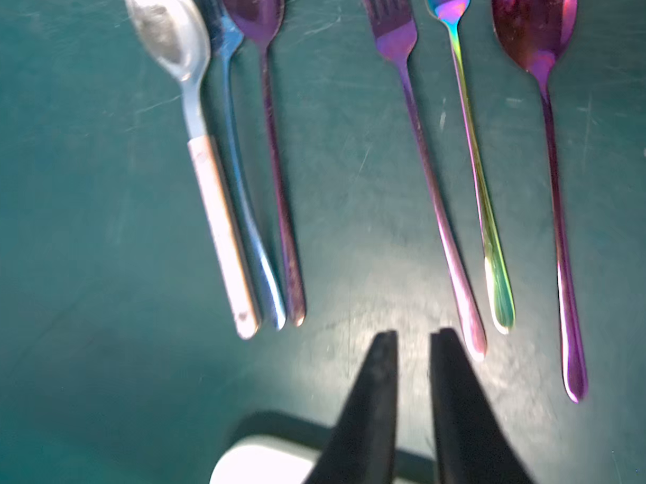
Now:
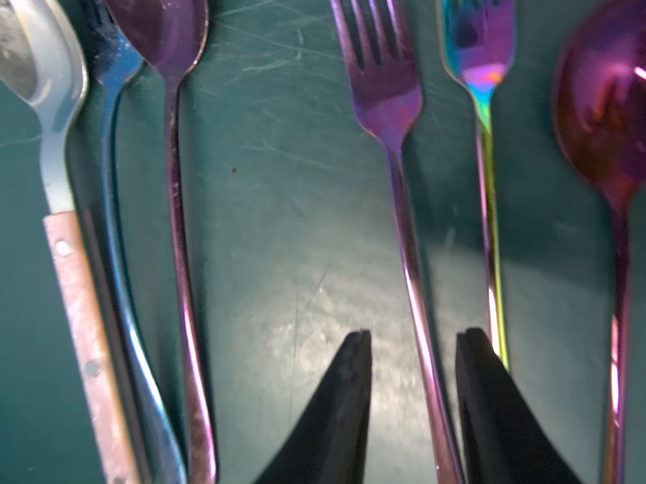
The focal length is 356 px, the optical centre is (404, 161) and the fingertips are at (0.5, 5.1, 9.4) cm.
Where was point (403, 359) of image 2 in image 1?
[422, 212]
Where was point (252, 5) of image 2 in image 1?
out of view
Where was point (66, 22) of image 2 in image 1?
[199, 18]
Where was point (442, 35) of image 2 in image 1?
out of view
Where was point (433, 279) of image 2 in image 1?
[436, 149]
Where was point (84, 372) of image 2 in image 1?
[217, 242]
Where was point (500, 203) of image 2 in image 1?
[471, 91]
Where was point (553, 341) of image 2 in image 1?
[514, 175]
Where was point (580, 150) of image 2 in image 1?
[512, 48]
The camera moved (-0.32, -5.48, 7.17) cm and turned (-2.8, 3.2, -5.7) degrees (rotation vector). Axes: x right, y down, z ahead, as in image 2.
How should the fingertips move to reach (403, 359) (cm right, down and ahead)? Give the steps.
Match in image 1: (422, 212)
Lens distortion: small
Corrected for the turn = (422, 212) rotated by (2.8, -3.2, 5.7) degrees = (398, 195)
Disparity in y = 195 - 359 = -164 px
Pixels from centre = 195 - 161 = 34 px
Depth = (focal length · move down - pixels from centre · move ahead) / disparity = (356 · (-5.48) - 34 · 7.17) / (-164) = (-1950.88 - 243.78) / (-164) = -2194.66 / (-164) = 13.4 cm
Right of the camera ≈ -0.1 cm
Down from the camera ≈ 6.9 cm
From the fingertips = (right, down, depth) - fingertips = (-0.1, 6.9, 13.4) - (0.5, 5.1, 9.4) = (-0.6, 1.8, 4.0) cm
Between the fingers? no
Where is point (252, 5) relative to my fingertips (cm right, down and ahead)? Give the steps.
Match in image 1: out of view, so can't triangulate
Depth by eye ≈ 12.8 cm
Right of the camera ≈ -5.5 cm
Down from the camera ≈ -5.2 cm
From the fingertips = (right, down, depth) - fingertips = (-5.5, -5.2, 12.8) - (0.5, 5.1, 9.4) = (-6.0, -10.3, 3.4) cm
Between the fingers? no
